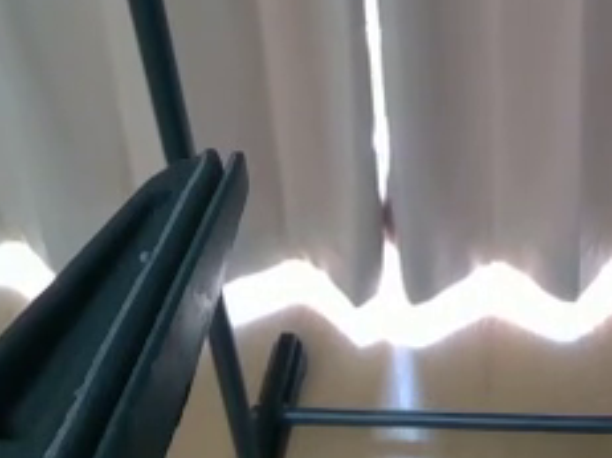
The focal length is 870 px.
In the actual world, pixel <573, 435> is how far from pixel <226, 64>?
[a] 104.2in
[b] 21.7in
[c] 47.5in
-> b
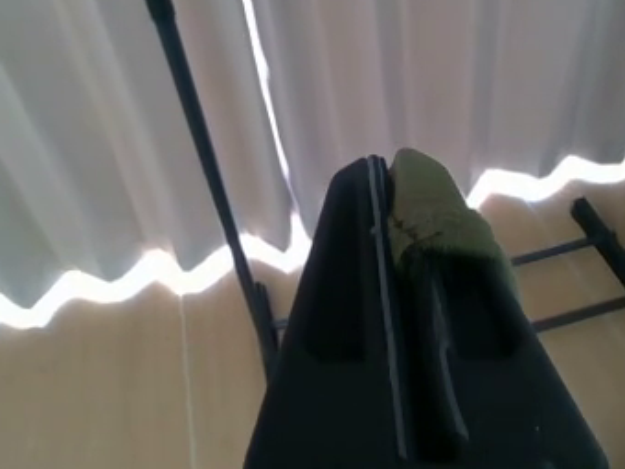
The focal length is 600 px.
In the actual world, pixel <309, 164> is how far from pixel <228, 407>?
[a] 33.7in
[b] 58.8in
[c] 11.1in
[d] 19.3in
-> d
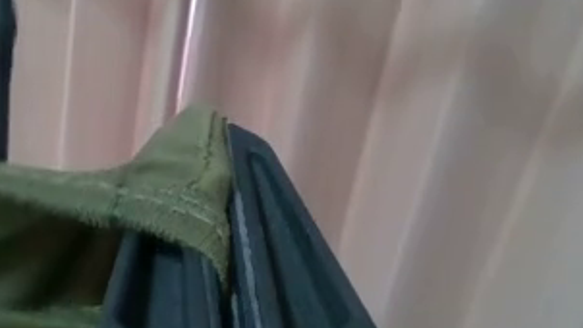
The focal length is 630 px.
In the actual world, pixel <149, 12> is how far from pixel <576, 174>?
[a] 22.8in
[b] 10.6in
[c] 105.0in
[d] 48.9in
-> a
